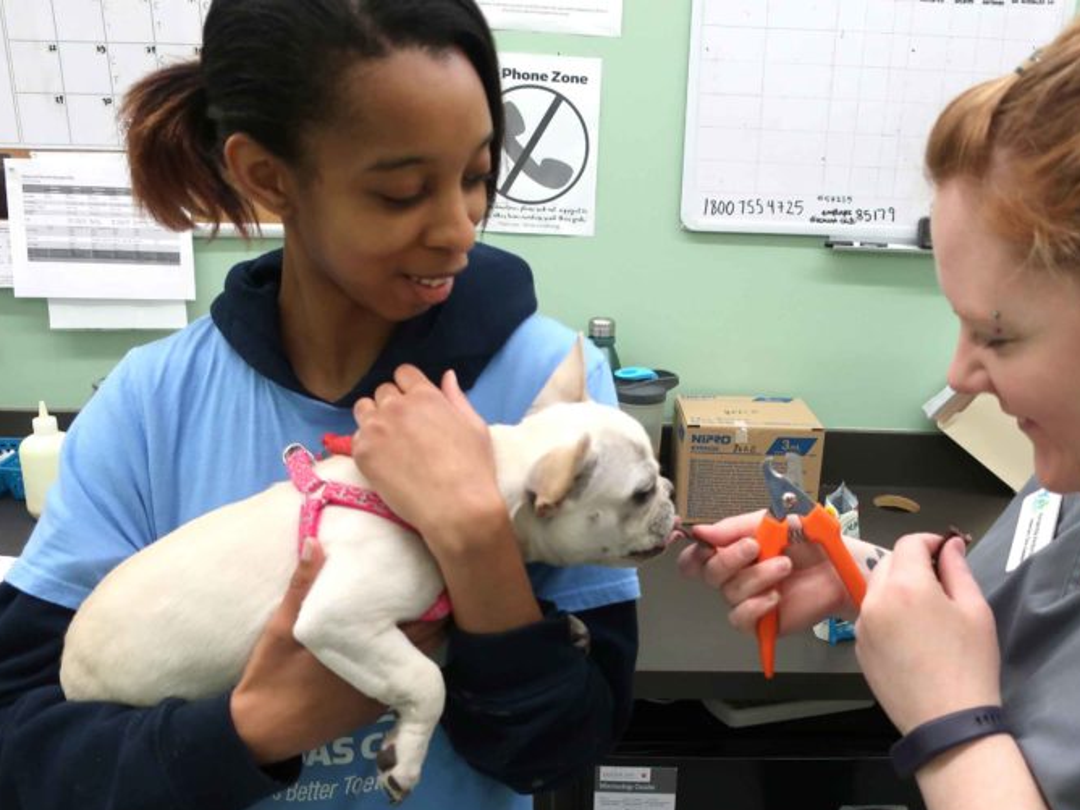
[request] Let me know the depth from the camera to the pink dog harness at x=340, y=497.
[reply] approx. 716 mm
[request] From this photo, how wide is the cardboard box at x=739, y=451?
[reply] approx. 136 mm
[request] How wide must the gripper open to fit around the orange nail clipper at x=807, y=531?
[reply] approx. 60 mm
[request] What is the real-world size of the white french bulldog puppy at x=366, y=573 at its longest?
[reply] approx. 394 mm
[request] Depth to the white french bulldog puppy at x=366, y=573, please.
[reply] approx. 696 mm
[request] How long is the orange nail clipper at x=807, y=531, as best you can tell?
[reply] approx. 156 mm
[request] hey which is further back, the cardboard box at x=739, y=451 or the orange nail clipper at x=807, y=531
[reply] the cardboard box
